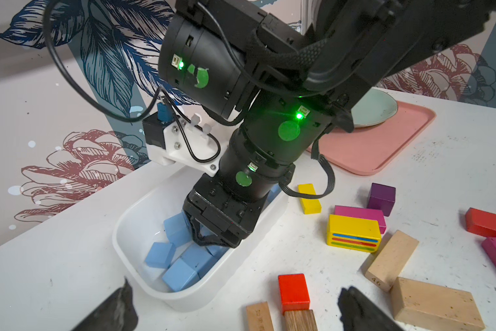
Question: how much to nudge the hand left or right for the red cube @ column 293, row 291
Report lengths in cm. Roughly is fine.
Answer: The left-right offset of the red cube @ column 293, row 291 with respect to the end effector is 6 centimeters right.

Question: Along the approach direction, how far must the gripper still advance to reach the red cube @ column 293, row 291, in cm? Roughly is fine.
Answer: Along the tool axis, the red cube @ column 293, row 291 sits beyond the tool tip by 9 centimeters.

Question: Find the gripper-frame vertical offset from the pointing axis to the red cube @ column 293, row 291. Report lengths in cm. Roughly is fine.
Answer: For the arm to point straight at the red cube @ column 293, row 291, its up/down shift in gripper coordinates is 12 centimeters down.

